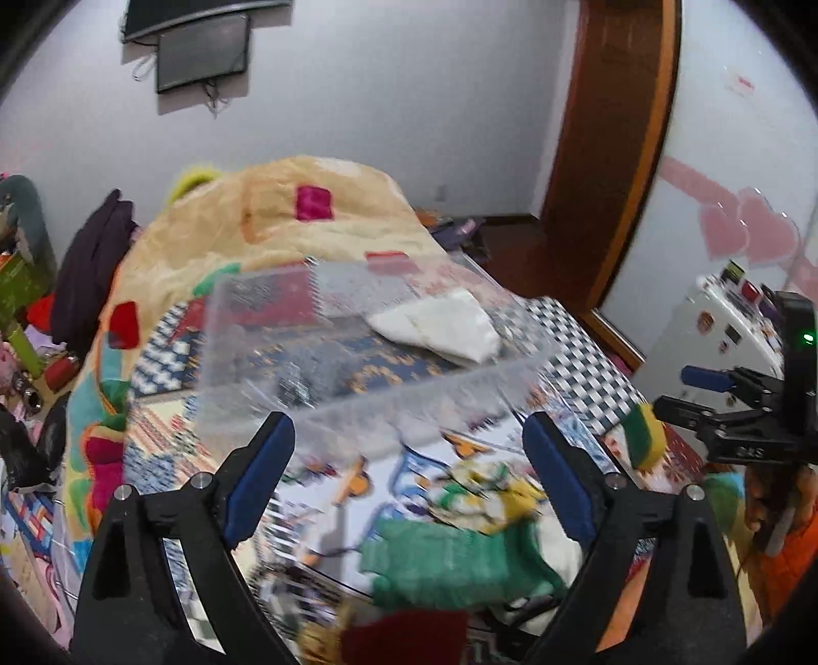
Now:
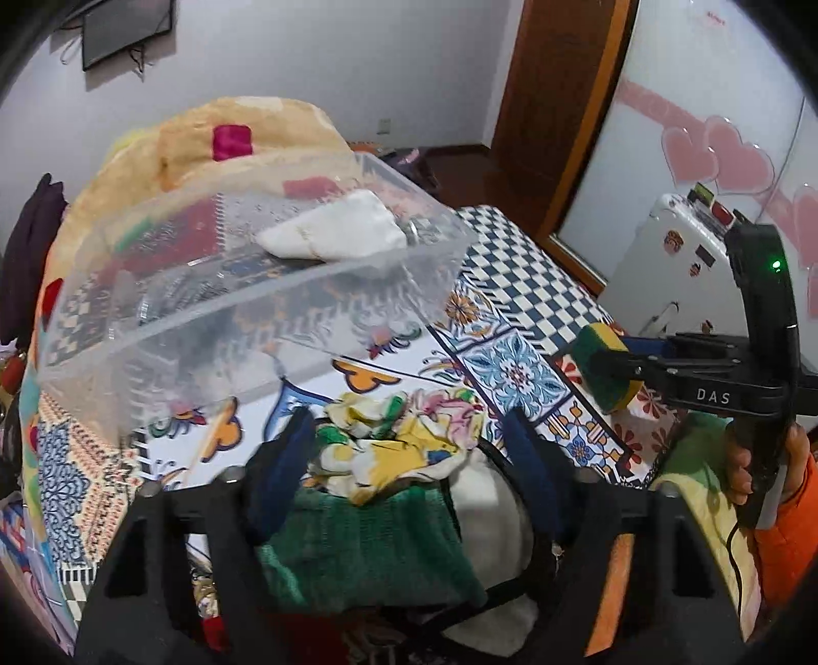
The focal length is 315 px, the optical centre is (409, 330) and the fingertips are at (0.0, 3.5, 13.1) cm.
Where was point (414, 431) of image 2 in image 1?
[523, 486]
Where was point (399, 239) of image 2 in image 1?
[494, 340]
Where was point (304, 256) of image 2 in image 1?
[417, 344]
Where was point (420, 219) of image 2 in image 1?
[513, 327]
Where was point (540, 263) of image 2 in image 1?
[593, 355]
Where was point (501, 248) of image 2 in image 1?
[563, 341]
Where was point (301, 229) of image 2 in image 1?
[412, 320]
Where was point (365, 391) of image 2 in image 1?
[468, 457]
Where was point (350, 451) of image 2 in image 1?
[479, 499]
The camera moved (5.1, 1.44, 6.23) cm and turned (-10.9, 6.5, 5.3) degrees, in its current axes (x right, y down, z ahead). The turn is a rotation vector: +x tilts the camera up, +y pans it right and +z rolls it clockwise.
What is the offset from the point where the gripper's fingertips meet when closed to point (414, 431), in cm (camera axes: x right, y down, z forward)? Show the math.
In image 1: (523, 486)
Lens distortion: too large to triangulate
Depth by eye: about 10.9 cm
Right of the camera = (x - centre x) * depth / focal length = (414 - 409) * 10.9 / 315 = 0.2 cm
Down from the camera = (y - centre y) * depth / focal length = (431 - 330) * 10.9 / 315 = 3.5 cm
From the fingertips = (right, down, depth) - fingertips = (0.2, 3.5, 10.9) - (0.0, 3.5, 13.1) = (0.2, 0.0, -2.2) cm
Would closing now pinch that exact spot? yes
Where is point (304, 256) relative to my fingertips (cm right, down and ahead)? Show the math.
In image 1: (417, 344)
Lens distortion: too large to triangulate
Depth by eye: about 22.4 cm
Right of the camera: about -7.9 cm
Down from the camera: about -5.6 cm
From the fingertips = (right, down, depth) - fingertips = (-7.9, -5.6, 22.4) - (0.0, 3.5, 13.1) = (-7.9, -9.1, 9.3) cm
Would closing now pinch that exact spot? no
